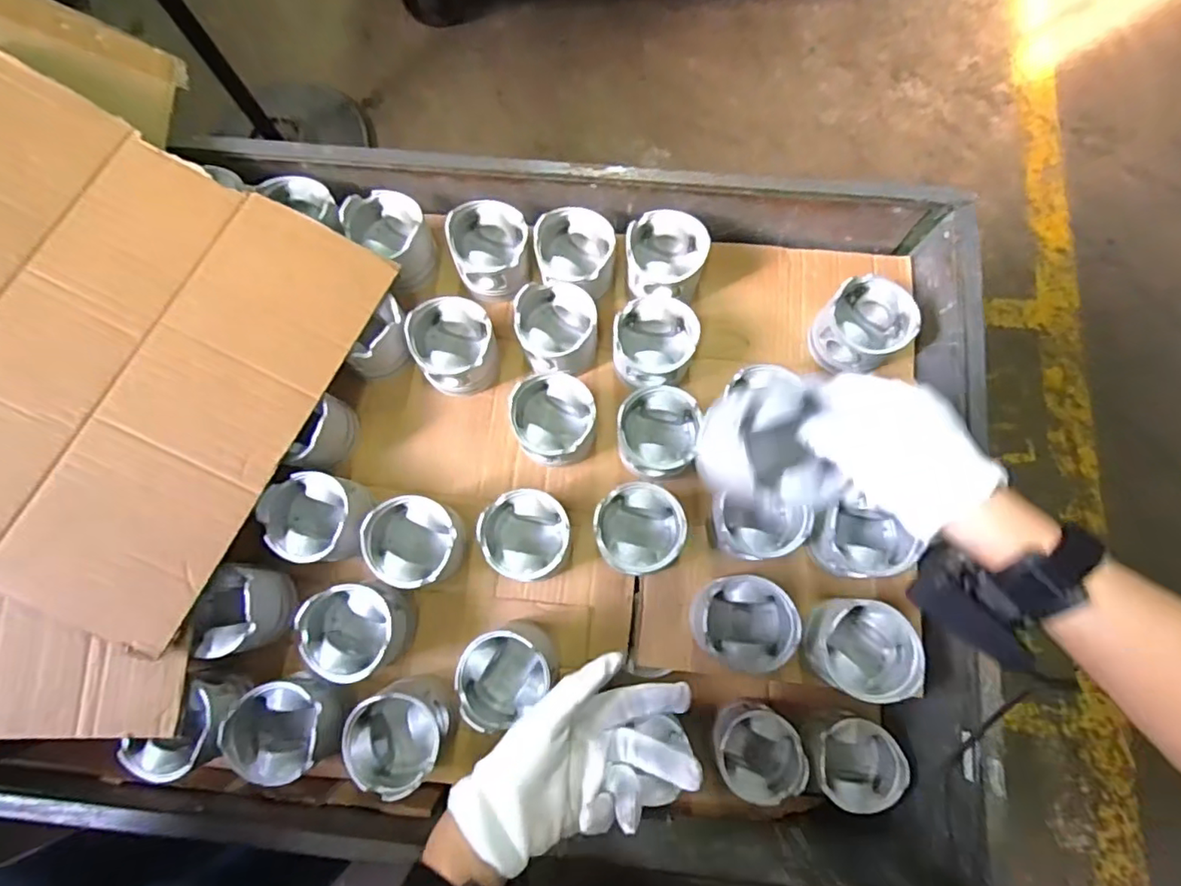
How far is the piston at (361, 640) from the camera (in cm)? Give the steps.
Endpoints: (294, 630), (414, 630)
True size ≈ 12.8 cm
Size in the image = 414 − 294 = 120 px
Focal length ≈ 580 px
Depth = focal length × true size / size in the image = 580 × 12.8 / 120 = 61.9 cm
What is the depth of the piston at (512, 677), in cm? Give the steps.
Endpoints: (508, 624), (507, 729)
True size ≈ 11.1 cm
Size in the image = √((508 − 507)² + (729 − 624)²) = 105 px
Depth = focal length × true size / size in the image = 580 × 11.1 / 105 = 61.3 cm
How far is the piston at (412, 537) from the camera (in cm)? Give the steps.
Endpoints: (360, 542), (464, 542)
True size ≈ 11.4 cm
Size in the image = 464 − 360 = 104 px
Depth = focal length × true size / size in the image = 580 × 11.4 / 104 = 63.6 cm
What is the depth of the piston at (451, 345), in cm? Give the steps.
Endpoints: (451, 296), (451, 395)
True size ≈ 11.7 cm
Size in the image = 395 − 296 = 99 px
Depth = focal length × true size / size in the image = 580 × 11.7 / 99 = 68.5 cm
